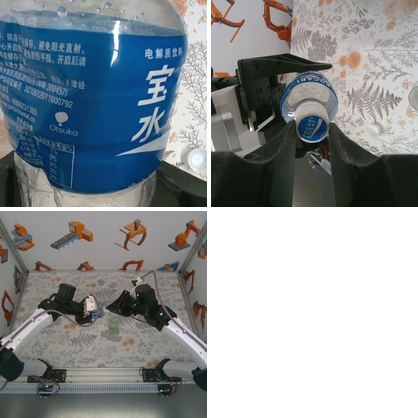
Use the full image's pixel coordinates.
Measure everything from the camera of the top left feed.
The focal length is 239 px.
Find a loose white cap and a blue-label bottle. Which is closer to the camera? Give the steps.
Loose white cap: at (200, 161), depth ≈ 30.8 cm
Blue-label bottle: at (90, 91), depth ≈ 5.5 cm
Comparison: 5.5 < 30.8
Answer: blue-label bottle
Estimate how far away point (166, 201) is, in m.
0.080
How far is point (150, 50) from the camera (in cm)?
5.4
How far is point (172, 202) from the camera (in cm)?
7.4
